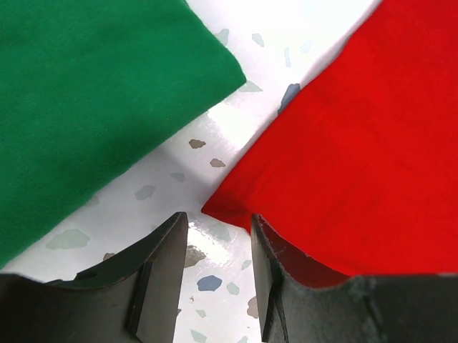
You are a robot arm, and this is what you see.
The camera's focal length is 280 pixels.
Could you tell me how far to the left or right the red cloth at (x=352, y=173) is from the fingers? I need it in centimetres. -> Right 8.8 centimetres
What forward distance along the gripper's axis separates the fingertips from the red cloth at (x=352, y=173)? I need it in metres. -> About 0.043 metres
